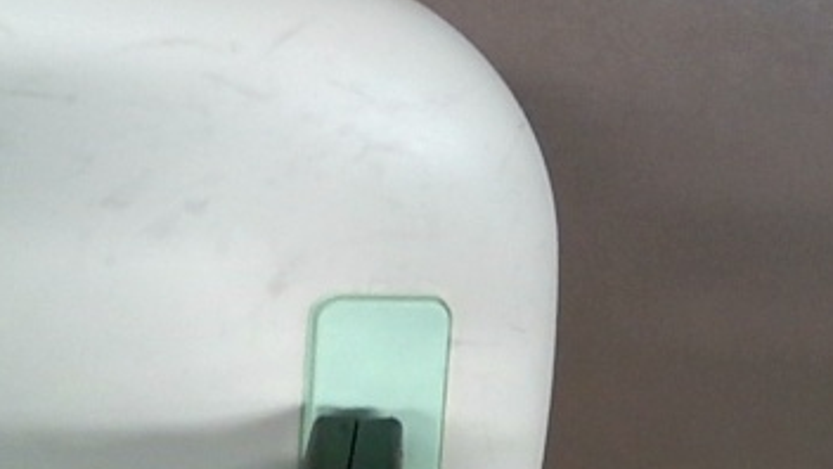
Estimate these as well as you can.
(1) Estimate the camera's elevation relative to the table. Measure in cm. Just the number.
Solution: 34.4
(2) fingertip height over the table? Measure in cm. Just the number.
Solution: 19.5
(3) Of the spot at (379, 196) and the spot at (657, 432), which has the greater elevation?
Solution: spot at (379, 196)
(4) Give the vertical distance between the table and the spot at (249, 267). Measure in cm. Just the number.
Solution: 18.7
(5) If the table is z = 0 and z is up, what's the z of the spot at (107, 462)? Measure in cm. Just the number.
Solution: 18.8
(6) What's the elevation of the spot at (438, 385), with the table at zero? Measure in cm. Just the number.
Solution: 18.5
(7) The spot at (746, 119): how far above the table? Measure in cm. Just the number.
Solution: 0.0
